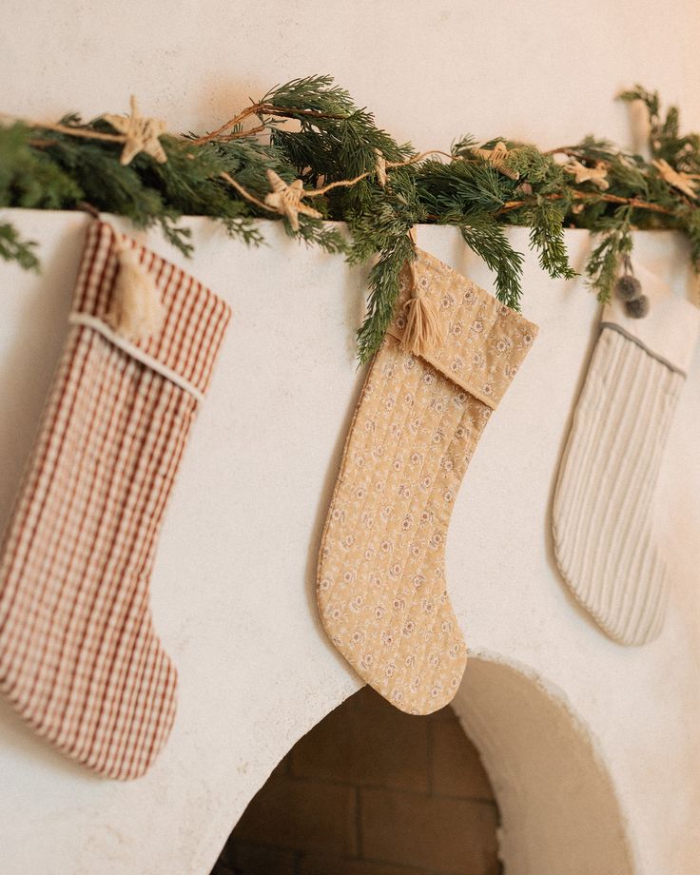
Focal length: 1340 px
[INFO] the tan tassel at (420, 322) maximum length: 0.09 m.
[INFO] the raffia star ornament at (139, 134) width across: 0.06 m.
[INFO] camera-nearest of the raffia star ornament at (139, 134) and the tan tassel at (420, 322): The raffia star ornament.
